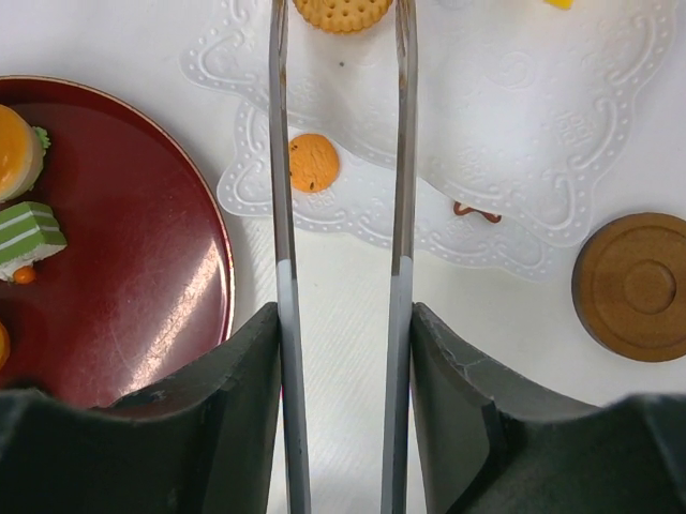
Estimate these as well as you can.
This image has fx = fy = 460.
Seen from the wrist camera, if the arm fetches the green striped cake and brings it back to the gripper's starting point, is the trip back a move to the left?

no

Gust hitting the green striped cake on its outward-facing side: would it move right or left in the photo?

right

